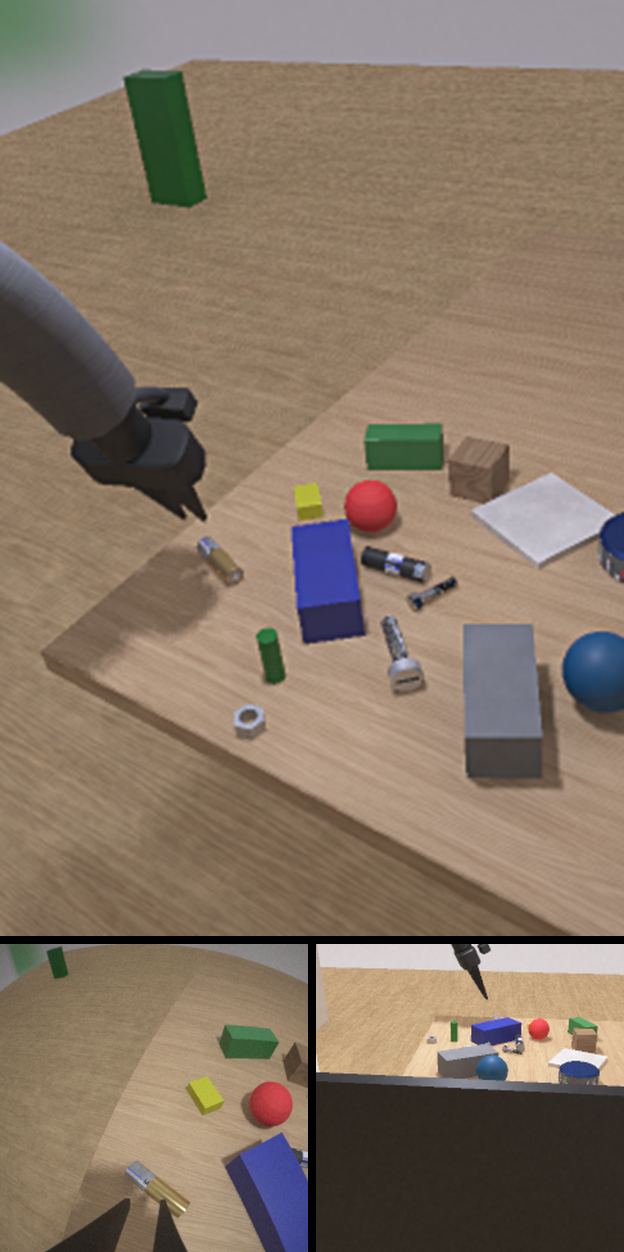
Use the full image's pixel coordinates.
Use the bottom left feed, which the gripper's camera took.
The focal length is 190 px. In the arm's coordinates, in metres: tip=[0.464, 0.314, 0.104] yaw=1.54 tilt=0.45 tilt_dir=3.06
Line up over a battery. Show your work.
Battery: pixel (157, 1188)
Where the gripper would land: (151, 1206)
Gap right in the picture ≈ 0.005 m
Gap up in the picture ≈ 0.018 m
Picture right, in the arm's axes = (cos(yaw), sin(yaw)) = (cos(1.54), sin(1.54)) = (0.031, 1.000)
Picture up, in the arm's axes = (-sin(yaw), cos(yaw)) = (-1.000, 0.031)
Move = gap right × picture right + gap up × picture up = 0.005 × (0.031, 1.000) + 0.018 × (-1.000, 0.031) = (-0.018, 0.006) m
Goal = tip + move = (0.464, 0.314) + (-0.018, 0.006) = (0.446, 0.320) m
Distance to move = √((-0.018)² + 0.006²) = 0.019 m
Already lined up (within 0.02 m)? 0.019 < 0.02, so yes
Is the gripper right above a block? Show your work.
Block: pixel (278, 1199)
Where the gripper would land: (151, 1206)
Gap right in the picture ≈ 0.117 m
Gap up in the picture ≈ 0.000 m
Picture right, in the arm's axes = (cos(yaw), sin(yaw)) = (cos(1.54), sin(1.54)) = (0.031, 1.000)
Picture up, in the arm's axes = (-sin(yaw), cos(yaw)) = (-1.000, 0.031)
Move = gap right × picture right + gap up × picture up = 0.117 × (0.031, 1.000) + 0.000 × (-1.000, 0.031) = (0.004, 0.117) m
Goal = tip + move = (0.464, 0.314) + (0.004, 0.117) = (0.468, 0.431) m
Distance to move = √(0.004² + 0.117²) = 0.117 m
Lined up (within 0.02 m)? 0.117 ≥ 0.02, so no
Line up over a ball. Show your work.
Ball: pixel (271, 1103)
Where the gripper would land: (151, 1206)
Gap right in the picture ≈ 0.129 m
Gap up in the picture ≈ 0.102 m
Picture right, in the arm's axes = (cos(yaw), sin(yaw)) = (cos(1.54), sin(1.54)) = (0.031, 1.000)
Picture up, in the arm's axes = (-sin(yaw), cos(yaw)) = (-1.000, 0.031)
Move = gap right × picture right + gap up × picture up = 0.129 × (0.031, 1.000) + 0.102 × (-1.000, 0.031) = (-0.098, 0.132) m
Goal = tip + move = (0.464, 0.314) + (-0.098, 0.132) = (0.366, 0.446) m
Distance to move = √((-0.098)² + 0.132²) = 0.164 m
Already lined up (within 0.02 m)? 0.164 ≥ 0.02, so no
